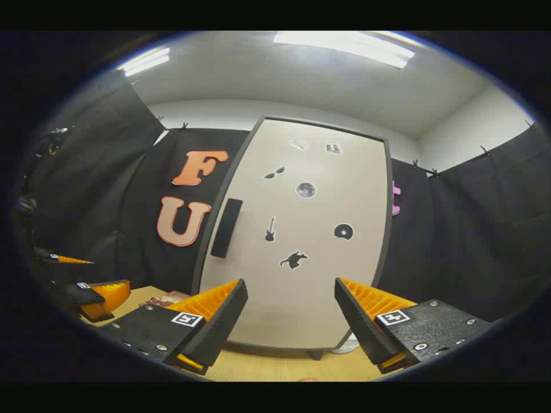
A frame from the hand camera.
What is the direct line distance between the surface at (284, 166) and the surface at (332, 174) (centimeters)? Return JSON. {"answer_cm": 11.8}
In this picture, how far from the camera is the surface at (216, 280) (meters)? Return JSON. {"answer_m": 0.335}
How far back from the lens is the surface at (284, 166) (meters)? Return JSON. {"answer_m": 0.432}
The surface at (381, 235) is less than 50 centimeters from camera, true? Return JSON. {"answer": true}
